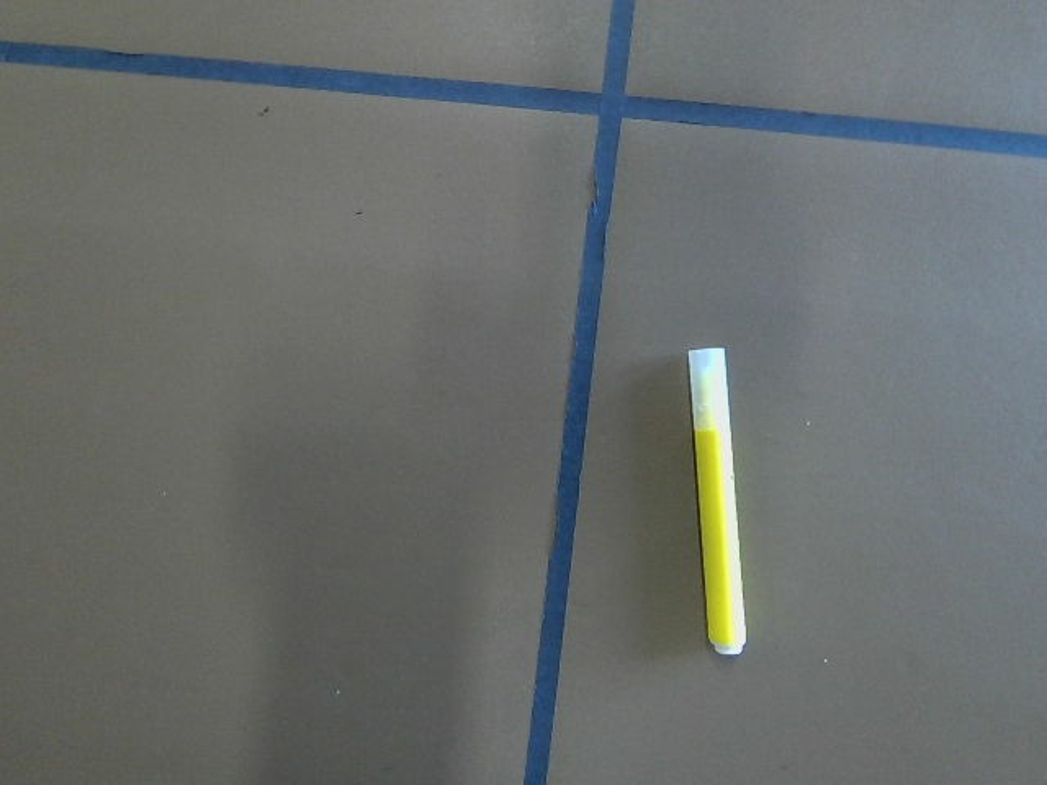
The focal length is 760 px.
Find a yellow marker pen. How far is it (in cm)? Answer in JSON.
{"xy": [710, 412], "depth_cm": 33.0}
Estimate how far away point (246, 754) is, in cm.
34.6
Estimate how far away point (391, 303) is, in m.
0.35
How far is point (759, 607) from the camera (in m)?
0.34
